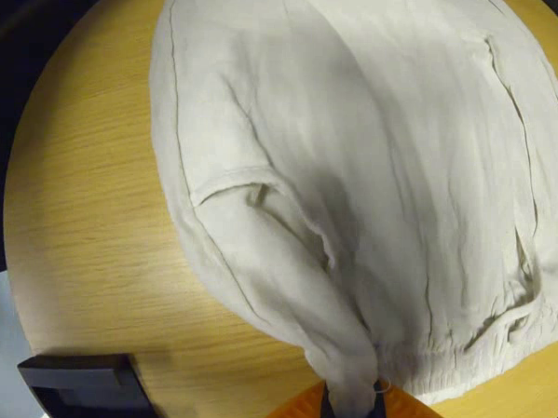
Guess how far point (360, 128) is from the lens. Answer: 13.9 cm
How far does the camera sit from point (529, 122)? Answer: 16.3 cm
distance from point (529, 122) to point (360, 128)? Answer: 15.6 cm
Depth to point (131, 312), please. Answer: 12.8 cm
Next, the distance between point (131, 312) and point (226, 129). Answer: 10.7 cm
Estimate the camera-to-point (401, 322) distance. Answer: 12.8 cm
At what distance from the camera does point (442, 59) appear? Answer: 15.4 cm
